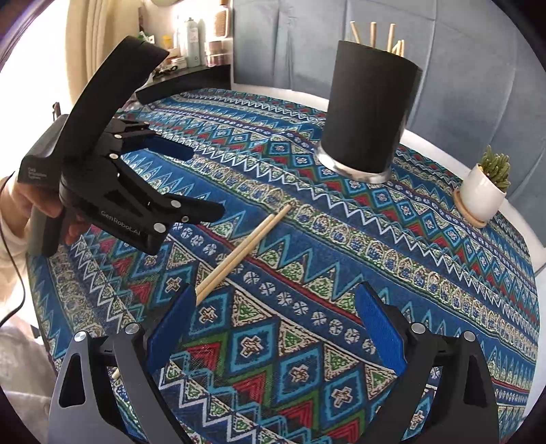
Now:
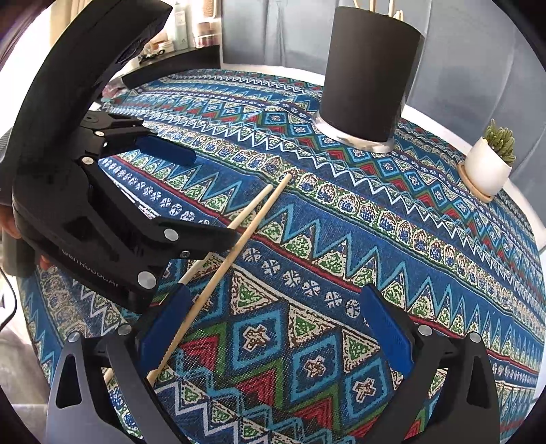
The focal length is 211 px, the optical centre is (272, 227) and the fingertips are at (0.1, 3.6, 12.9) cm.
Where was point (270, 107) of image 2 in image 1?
[275, 136]
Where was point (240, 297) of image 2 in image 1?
[240, 313]
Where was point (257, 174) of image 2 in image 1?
[260, 205]
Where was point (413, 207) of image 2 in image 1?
[402, 237]
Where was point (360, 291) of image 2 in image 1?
[343, 311]
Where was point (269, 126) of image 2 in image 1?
[273, 156]
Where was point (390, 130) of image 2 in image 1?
[387, 161]
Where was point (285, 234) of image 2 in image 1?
[281, 260]
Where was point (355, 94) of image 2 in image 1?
[353, 127]
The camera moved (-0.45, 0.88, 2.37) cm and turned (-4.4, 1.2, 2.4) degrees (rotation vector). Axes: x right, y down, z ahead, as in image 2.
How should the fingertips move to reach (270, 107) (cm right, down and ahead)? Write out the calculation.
Same point in image 1: (275, 136)
Lens distortion: too large to triangulate
Depth by eye ≈ 25.2 cm
Right of the camera ≈ -0.3 cm
Down from the camera ≈ -16.1 cm
From the fingertips = (right, down, depth) − fingertips = (-0.3, -16.1, 25.2) − (0.1, 3.6, 12.9) = (-0.4, -19.7, 12.3) cm
Between the fingers? no
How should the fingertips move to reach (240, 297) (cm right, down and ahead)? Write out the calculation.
Same point in image 1: (240, 313)
Lens distortion: small
Corrected for the turn = (240, 313) rotated by (4.4, -1.2, -2.4) degrees = (240, 296)
Parallax in y = 296 − 297 = -1 px, too small to triangulate
Depth by eye ≈ 11.7 cm
Right of the camera ≈ -1.9 cm
Down from the camera ≈ 4.1 cm
From the fingertips = (right, down, depth) − fingertips = (-1.9, 4.1, 11.7) − (0.1, 3.6, 12.9) = (-2.0, 0.5, -1.2) cm
Between the fingers? yes
